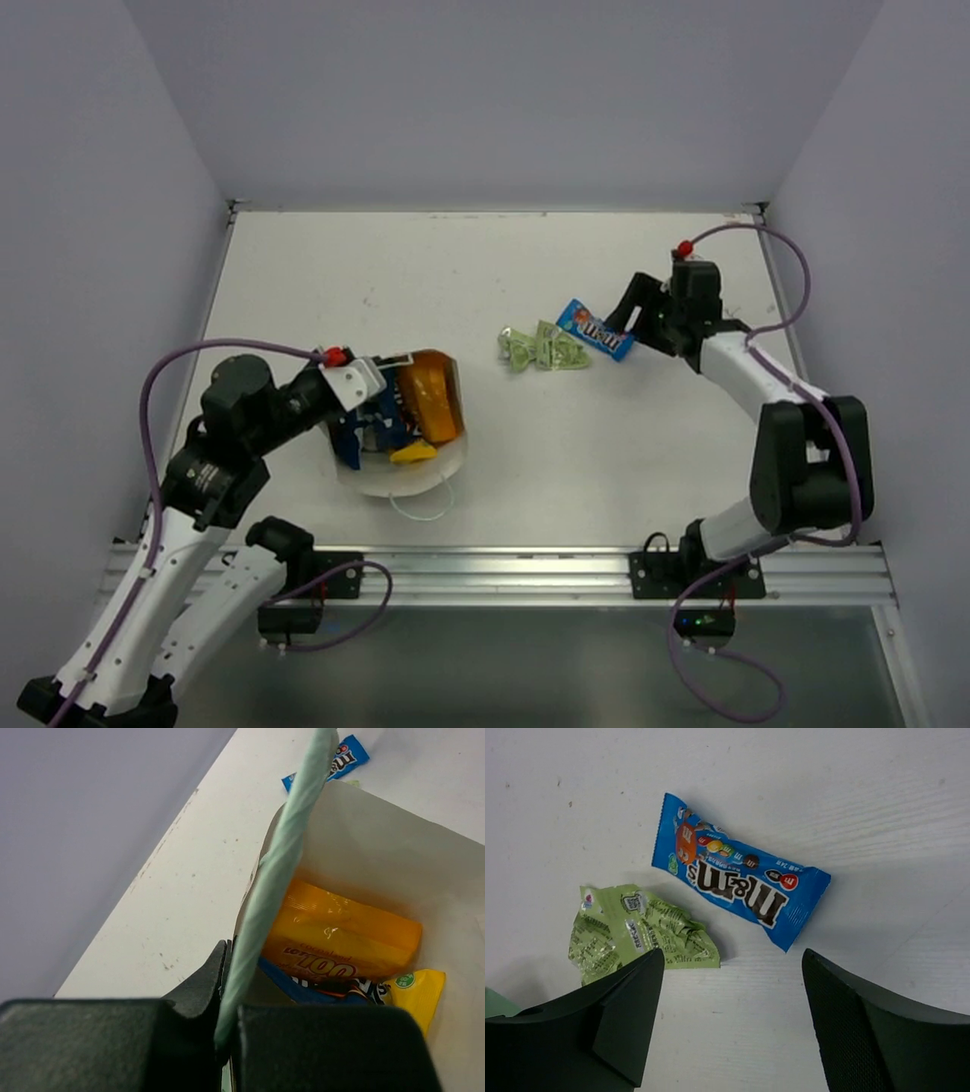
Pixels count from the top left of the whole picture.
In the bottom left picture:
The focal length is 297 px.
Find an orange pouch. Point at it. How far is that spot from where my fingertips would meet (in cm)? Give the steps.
Where the fingertips would meet: at (231, 960), depth ≈ 14.8 cm
Orange pouch: at (340, 933), depth ≈ 23.9 cm
Ahead = object depth − fingertip depth = 23.9 − 14.8 = 9.1 cm
Right of the fingertips ≈ 8.4 cm
Down from the fingertips ≈ -0.8 cm
Straight-line distance = √(ahead² + right² + down²) = √(9.1² + 8.4² + (-0.8)²) = 12.4 cm
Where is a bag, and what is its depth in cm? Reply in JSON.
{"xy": [379, 857], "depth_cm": 21.3}
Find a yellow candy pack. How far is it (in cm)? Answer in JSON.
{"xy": [417, 989], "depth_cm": 23.1}
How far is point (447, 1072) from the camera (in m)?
0.22
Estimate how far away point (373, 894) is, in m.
0.24
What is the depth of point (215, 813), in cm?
62.7
